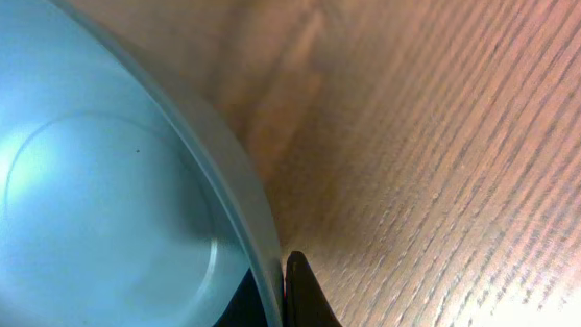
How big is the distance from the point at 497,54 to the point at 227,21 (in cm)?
9.9

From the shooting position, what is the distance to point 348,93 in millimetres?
125

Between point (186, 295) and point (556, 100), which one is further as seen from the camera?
point (186, 295)

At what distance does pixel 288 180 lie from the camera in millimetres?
132

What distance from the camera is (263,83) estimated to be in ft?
0.439

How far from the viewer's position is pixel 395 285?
123 millimetres

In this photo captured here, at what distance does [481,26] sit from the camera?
0.112 m

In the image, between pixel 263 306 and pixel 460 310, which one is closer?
pixel 263 306

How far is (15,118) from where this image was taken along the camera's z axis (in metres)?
0.125

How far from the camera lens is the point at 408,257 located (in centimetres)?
12.1

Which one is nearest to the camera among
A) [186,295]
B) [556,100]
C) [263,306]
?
[263,306]

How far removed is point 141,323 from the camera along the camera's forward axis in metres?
0.132

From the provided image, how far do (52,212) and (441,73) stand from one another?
158 millimetres

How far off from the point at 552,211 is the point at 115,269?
6.19 inches

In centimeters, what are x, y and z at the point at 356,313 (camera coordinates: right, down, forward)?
(2.4, 5.6, 12.7)

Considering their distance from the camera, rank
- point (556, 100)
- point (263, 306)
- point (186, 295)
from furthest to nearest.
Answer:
point (186, 295) > point (556, 100) > point (263, 306)

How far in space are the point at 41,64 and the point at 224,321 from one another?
4.52 inches

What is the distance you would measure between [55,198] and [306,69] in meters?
0.113

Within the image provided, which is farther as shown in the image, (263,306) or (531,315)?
(531,315)

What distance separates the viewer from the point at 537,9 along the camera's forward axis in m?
0.108

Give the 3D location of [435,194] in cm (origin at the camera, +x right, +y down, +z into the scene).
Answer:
(5.0, 1.1, 11.8)

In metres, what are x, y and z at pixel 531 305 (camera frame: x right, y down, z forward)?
(0.077, 0.045, 0.111)

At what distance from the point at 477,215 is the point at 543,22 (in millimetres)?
64
